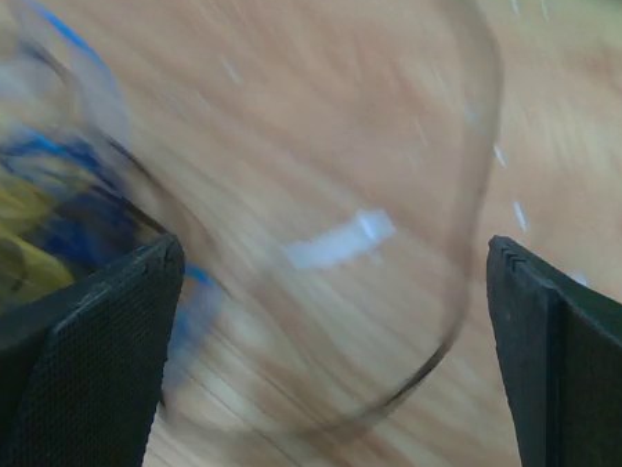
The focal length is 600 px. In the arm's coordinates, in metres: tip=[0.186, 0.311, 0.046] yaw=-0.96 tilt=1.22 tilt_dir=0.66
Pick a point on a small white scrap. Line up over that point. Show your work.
Small white scrap: at (354, 238)
Where the gripper would land: (356, 277)
Offset right in the image ≈ 0.000 m
Offset up in the image ≈ 0.012 m
Image right, in the arm's axes = (cos(yaw), sin(yaw)) = (cos(-0.96), sin(-0.96)) = (0.574, -0.819)
Image up, in the arm's axes = (-sin(yaw), cos(yaw)) = (0.819, 0.574)
Move = offset right * image right + offset up * image up = 0.000 * (0.574, -0.819) + 0.012 * (0.819, 0.574) = (0.010, 0.007) m
Goal = tip + move = (0.186, 0.311) + (0.010, 0.007) = (0.196, 0.318) m
Distance to move = sqrt(0.010^2 + 0.007^2) = 0.012 m
Already lined up (within 0.02 m)? 0.012 < 0.02, so yes
